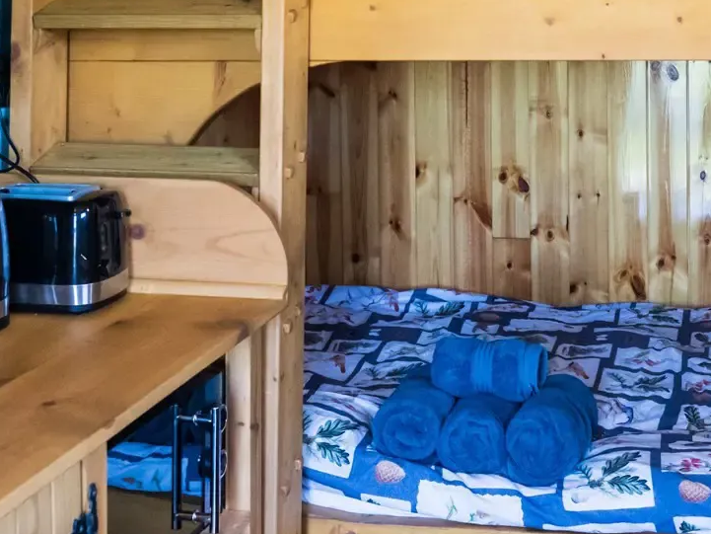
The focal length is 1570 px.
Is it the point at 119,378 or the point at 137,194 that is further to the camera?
the point at 137,194

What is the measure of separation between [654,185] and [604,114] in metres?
0.24

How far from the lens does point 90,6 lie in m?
2.73

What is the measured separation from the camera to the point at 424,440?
2817 millimetres

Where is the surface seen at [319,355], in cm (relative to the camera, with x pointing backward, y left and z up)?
(-363, 8, -20)

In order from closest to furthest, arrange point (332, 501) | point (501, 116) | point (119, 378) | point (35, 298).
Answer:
point (119, 378)
point (35, 298)
point (332, 501)
point (501, 116)

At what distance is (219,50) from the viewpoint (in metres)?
2.83

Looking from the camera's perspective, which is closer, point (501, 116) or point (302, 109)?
point (302, 109)

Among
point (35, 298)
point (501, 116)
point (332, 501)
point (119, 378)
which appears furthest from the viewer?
point (501, 116)

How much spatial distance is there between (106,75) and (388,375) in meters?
0.97

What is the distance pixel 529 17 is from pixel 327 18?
352 millimetres

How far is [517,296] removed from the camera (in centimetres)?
455

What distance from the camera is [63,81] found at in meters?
2.87

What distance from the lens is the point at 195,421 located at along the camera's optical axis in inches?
91.3

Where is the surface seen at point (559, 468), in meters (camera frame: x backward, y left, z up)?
(-2.77, -0.35, -0.35)

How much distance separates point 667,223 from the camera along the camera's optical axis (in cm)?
444

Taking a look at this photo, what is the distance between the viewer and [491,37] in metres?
2.72

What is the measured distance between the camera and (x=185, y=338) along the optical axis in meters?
2.24

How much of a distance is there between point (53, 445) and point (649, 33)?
1.41 metres

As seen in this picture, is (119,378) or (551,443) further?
(551,443)

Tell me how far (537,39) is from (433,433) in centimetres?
71

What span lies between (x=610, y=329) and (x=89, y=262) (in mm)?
1897

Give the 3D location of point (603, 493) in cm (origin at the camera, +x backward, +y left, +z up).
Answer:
(-275, -42, -38)
